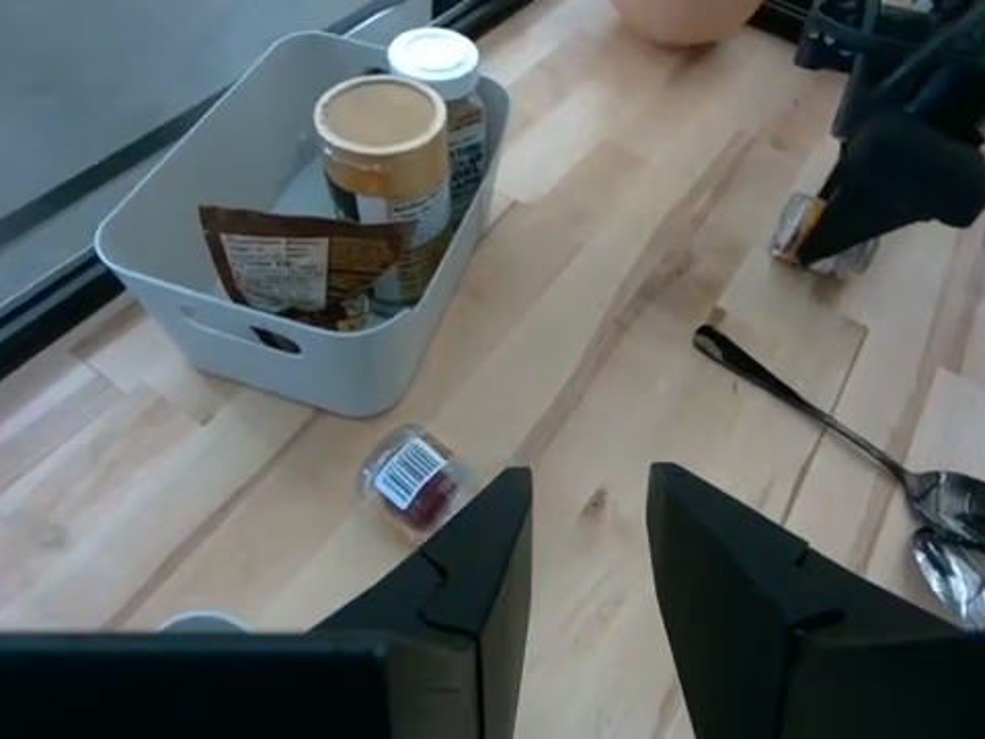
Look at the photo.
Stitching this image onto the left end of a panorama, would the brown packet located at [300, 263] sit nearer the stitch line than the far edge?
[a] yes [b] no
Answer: b
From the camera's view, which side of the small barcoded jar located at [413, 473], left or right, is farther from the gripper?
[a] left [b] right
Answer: a
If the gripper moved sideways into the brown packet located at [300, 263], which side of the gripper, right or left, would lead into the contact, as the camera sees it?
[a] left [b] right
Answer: a
